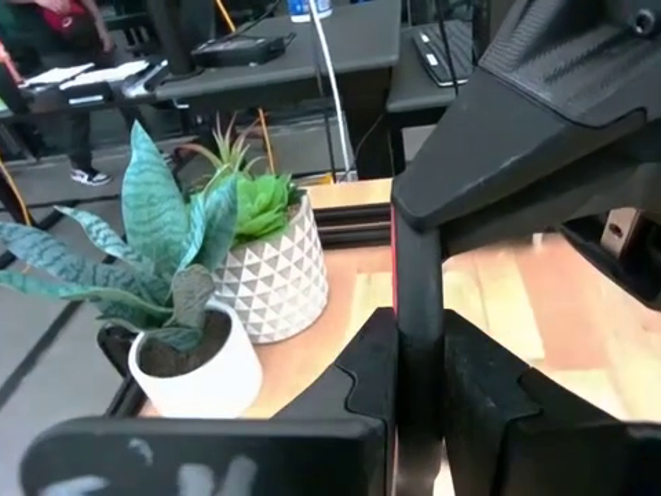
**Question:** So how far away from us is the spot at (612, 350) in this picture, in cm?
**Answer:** 38.6 centimeters

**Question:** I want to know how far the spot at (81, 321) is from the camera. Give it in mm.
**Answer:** 1972 millimeters

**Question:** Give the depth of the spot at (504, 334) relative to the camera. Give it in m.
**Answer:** 0.425 meters

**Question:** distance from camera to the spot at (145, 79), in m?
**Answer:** 1.753 meters

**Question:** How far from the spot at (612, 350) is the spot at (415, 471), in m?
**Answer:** 0.380 meters

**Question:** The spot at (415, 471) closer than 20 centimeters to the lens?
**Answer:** yep

